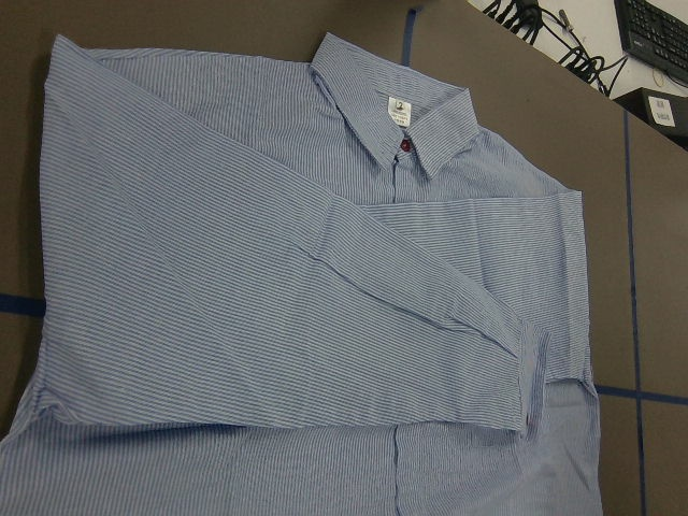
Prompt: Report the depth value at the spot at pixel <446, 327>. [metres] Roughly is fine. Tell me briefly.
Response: The spot at pixel <446, 327> is at a depth of 0.45 m.

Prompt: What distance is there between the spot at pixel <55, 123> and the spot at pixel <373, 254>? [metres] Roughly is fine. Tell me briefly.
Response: The spot at pixel <55, 123> and the spot at pixel <373, 254> are 0.25 m apart.

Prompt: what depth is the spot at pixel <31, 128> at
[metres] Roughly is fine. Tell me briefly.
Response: The spot at pixel <31, 128> appears at a camera distance of 0.30 m.

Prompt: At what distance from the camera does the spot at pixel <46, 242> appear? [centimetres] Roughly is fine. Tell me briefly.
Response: The depth of the spot at pixel <46, 242> is 29 cm.

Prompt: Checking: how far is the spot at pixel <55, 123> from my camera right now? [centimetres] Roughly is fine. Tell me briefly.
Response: The z-distance from the camera to the spot at pixel <55, 123> is 30 cm.

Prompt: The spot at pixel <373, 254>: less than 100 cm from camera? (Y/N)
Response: Y

